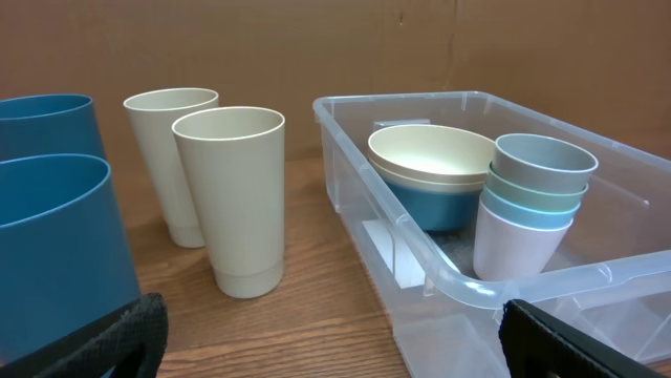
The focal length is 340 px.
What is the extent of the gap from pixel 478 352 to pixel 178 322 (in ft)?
0.824

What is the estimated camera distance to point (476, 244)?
1.111 feet

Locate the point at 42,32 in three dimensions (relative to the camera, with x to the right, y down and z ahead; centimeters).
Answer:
(-39.6, -21.3, 45.4)

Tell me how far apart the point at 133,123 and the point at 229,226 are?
14.6 centimetres

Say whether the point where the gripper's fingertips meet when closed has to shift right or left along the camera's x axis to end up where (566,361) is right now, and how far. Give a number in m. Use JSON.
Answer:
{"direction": "right", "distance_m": 0.048}

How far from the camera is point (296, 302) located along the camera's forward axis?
1.079 feet

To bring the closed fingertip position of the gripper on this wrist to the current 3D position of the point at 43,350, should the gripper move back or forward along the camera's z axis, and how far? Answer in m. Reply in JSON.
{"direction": "back", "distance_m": 0.033}

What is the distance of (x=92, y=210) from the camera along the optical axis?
0.175 metres

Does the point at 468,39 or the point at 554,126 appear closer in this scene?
the point at 554,126

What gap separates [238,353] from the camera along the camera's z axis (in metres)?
0.280

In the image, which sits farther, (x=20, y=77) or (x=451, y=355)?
(x=20, y=77)

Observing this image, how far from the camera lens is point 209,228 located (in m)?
0.295

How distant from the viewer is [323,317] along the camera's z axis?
31.4 cm

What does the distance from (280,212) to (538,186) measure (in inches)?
8.42

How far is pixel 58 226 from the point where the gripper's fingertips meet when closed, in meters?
0.147

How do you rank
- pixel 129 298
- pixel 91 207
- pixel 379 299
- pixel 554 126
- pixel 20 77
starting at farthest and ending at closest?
pixel 20 77 → pixel 554 126 → pixel 379 299 → pixel 129 298 → pixel 91 207

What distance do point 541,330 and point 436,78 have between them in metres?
0.614

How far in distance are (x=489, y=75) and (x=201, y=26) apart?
0.513m

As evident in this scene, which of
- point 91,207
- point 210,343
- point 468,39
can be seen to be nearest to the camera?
point 91,207

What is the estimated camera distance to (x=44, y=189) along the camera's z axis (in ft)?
0.726

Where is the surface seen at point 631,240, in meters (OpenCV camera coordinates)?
(0.288, 0.049, 0.329)

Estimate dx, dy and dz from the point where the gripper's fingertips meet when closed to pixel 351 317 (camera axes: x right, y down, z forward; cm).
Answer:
(1.5, 8.4, 21.9)

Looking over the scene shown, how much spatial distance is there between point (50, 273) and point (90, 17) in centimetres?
45.1

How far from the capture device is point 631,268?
0.595ft

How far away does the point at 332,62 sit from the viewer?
22.34 inches

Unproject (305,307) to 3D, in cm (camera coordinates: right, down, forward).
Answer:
(-3.0, 11.1, 32.4)
